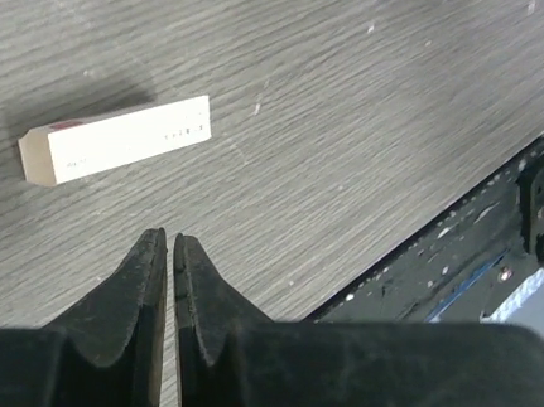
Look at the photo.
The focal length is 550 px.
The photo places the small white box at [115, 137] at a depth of 15.1 centimeters.
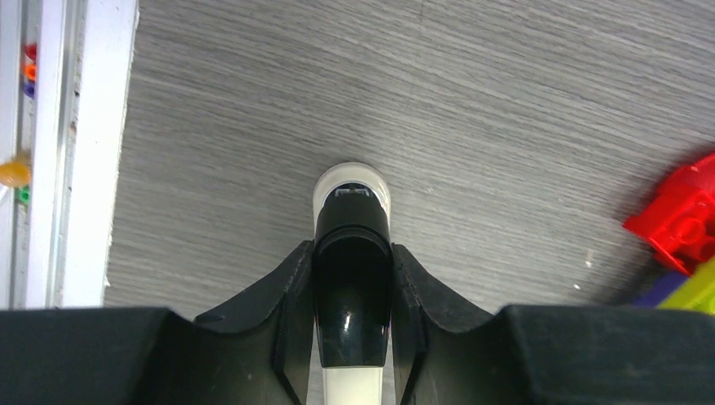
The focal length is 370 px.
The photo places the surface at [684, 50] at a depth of 16.9 centimeters.
